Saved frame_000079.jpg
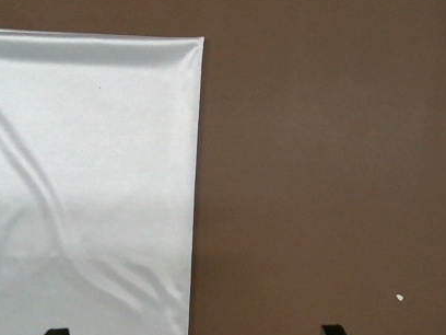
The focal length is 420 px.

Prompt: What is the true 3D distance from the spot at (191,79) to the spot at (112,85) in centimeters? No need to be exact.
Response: 12 cm.

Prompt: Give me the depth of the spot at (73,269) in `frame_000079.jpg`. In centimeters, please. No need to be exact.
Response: 62 cm.

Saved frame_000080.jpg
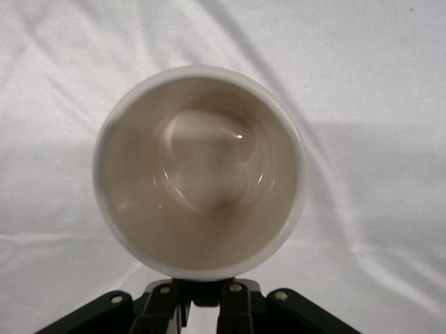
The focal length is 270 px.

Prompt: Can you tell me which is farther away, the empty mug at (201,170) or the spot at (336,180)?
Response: The spot at (336,180).

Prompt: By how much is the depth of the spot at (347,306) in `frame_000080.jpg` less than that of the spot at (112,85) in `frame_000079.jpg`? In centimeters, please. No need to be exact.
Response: 31 cm.

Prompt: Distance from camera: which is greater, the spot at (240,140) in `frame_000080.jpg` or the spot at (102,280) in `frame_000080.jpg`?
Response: The spot at (102,280) in `frame_000080.jpg`.

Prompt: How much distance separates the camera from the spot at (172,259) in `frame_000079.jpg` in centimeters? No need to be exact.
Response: 61 cm.

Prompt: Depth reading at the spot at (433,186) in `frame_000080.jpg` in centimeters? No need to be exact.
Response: 28 cm.

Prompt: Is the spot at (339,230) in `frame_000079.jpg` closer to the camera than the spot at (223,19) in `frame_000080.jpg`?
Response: Nope.

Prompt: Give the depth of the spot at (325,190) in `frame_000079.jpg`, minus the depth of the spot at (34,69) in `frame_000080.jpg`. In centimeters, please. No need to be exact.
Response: 28 cm.

